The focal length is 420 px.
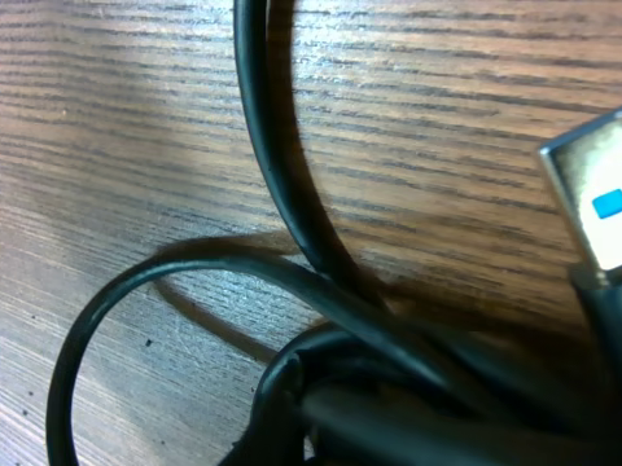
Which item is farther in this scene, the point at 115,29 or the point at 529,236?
the point at 115,29

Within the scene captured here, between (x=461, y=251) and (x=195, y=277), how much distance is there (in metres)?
0.07

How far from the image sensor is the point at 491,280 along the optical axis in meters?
0.07

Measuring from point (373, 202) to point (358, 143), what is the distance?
1.1 cm

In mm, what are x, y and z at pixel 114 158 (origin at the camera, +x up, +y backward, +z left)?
(19, -110, 50)

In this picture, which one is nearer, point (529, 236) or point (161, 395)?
point (529, 236)

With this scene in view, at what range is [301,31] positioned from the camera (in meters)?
0.07

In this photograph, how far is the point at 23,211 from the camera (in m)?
0.14

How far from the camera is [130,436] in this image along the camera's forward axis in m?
0.16

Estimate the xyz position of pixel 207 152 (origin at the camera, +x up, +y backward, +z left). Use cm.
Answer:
(1.8, -9.4, 2.3)

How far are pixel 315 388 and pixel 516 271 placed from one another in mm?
42

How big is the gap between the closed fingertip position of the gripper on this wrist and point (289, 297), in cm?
2.2

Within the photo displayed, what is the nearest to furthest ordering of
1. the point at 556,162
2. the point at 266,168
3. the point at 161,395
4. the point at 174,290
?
the point at 556,162 < the point at 266,168 < the point at 174,290 < the point at 161,395

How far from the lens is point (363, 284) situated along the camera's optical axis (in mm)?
86

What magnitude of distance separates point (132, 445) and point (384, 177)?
14.9 cm

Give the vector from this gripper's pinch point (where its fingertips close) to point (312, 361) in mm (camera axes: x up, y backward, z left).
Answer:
(7, 5, 3)

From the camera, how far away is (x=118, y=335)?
138 mm

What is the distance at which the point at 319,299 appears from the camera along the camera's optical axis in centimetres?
8.5

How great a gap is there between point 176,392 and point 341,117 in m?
0.10

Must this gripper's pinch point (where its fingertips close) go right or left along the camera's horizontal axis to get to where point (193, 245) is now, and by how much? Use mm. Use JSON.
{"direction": "left", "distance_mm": 33}

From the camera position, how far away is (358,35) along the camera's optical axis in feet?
0.23

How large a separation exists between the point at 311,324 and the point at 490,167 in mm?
52

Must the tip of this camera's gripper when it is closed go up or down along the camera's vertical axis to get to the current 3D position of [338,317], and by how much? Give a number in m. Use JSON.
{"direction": "up", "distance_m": 0.018}

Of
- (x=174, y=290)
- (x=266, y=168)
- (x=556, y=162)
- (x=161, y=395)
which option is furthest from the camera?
(x=161, y=395)

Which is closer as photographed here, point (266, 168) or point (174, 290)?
point (266, 168)

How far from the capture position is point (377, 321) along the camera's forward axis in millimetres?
77

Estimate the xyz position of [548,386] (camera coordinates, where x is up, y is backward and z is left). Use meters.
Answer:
(-0.024, -0.065, -0.038)
